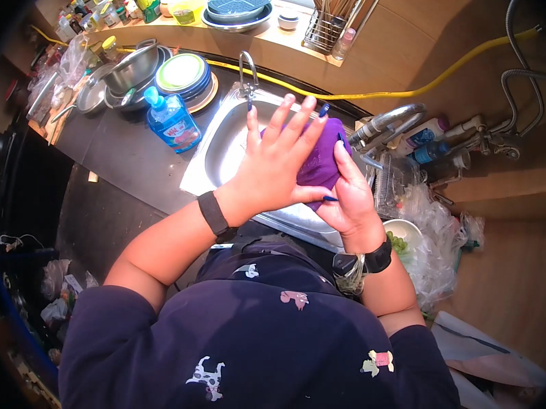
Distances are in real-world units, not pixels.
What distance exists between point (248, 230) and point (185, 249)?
0.414 m

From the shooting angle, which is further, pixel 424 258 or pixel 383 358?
pixel 424 258

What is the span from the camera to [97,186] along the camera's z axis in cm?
131.5

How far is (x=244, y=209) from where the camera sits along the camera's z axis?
26.0 cm

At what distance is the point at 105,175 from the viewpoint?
588mm

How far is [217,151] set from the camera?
0.667m

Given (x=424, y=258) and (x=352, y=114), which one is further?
(x=352, y=114)

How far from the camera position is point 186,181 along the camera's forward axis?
2.063 ft

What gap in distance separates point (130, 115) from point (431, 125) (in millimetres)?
1065

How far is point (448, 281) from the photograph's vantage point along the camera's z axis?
1.575 ft

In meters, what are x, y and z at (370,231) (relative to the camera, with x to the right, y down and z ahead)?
(0.129, 0.036, 0.255)

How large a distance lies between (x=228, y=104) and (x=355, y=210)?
0.604m

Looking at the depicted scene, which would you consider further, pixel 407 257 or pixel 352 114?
pixel 352 114

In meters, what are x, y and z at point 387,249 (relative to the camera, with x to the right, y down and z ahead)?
(0.160, 0.063, 0.260)

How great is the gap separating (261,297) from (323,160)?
0.177 metres

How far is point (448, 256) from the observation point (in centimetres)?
54.1

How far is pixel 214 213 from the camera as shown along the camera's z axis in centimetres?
25.0

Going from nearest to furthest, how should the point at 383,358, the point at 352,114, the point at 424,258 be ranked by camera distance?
1. the point at 383,358
2. the point at 424,258
3. the point at 352,114

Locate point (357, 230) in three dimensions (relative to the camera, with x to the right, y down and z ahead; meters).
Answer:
(0.111, 0.034, 0.261)

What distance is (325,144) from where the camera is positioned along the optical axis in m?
0.244

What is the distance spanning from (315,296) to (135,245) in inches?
9.86

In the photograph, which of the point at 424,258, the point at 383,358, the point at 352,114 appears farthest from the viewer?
the point at 352,114

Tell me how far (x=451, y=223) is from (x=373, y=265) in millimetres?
494
